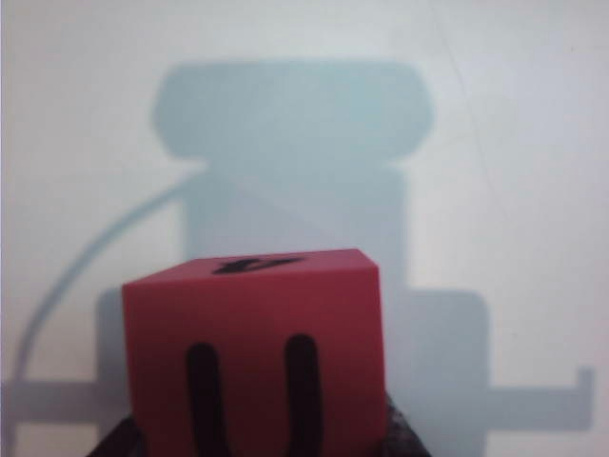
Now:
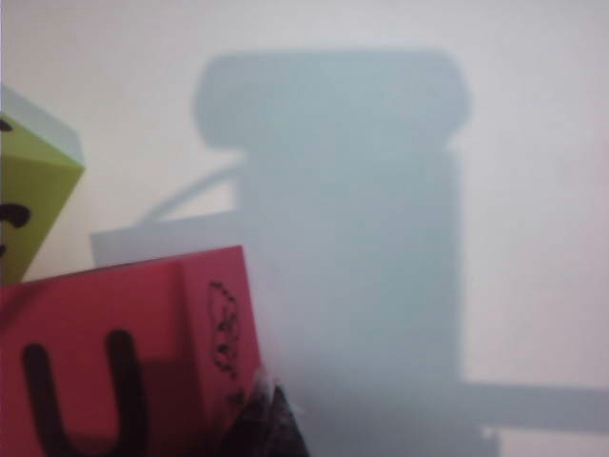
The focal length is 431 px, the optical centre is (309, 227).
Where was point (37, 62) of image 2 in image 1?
out of view
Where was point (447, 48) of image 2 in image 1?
out of view
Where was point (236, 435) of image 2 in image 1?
on the gripper
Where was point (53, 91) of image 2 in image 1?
out of view
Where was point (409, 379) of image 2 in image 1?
hidden
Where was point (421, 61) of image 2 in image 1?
out of view
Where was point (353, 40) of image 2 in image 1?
out of view
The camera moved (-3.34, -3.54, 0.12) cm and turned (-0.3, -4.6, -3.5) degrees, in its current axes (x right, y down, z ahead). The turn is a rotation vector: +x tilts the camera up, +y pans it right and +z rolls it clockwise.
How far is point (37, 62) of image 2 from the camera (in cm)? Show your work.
Same point in image 1: out of view, so can't triangulate
Depth by eye ~ 14.3 cm
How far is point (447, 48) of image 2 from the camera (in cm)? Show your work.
Same point in image 1: out of view, so can't triangulate
Depth by eye ~ 13.1 cm
